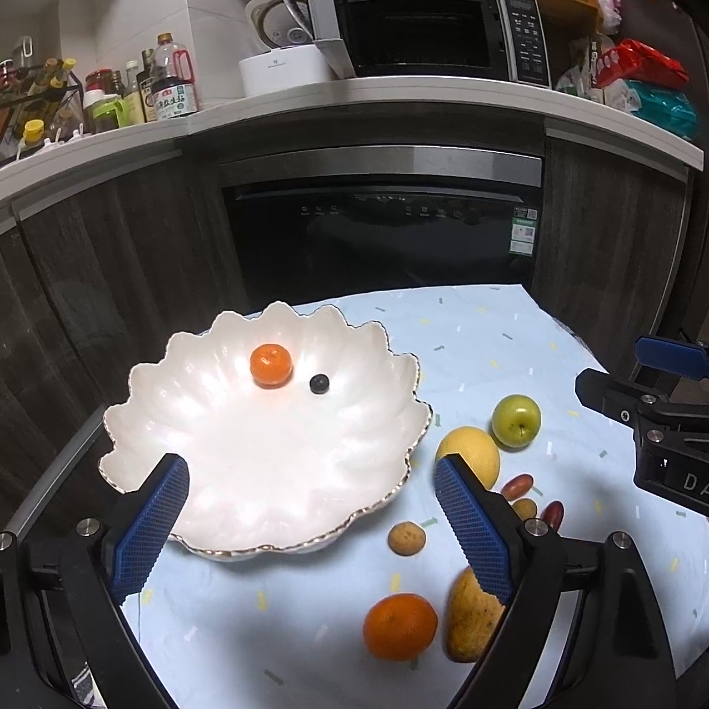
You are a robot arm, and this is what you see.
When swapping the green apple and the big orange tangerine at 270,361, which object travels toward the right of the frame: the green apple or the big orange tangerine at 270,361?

The big orange tangerine

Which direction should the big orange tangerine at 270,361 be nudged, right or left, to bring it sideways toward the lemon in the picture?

Right

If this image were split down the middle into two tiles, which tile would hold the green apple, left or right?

Right

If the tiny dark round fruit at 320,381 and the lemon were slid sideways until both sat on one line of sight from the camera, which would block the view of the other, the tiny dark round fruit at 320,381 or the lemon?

The lemon

